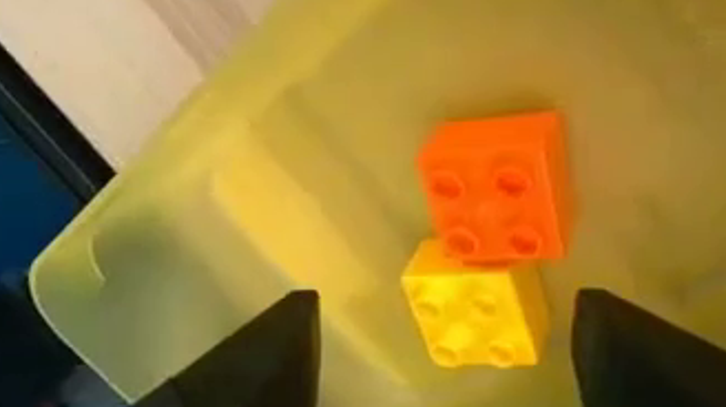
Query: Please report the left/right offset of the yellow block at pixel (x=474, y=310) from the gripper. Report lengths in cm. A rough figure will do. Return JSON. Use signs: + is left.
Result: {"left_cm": -1}
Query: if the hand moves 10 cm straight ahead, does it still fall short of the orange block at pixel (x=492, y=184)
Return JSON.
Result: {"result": false}
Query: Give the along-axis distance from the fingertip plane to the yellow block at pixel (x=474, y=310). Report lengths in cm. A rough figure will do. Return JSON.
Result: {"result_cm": 7}
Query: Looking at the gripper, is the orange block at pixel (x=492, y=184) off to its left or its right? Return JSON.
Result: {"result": "right"}
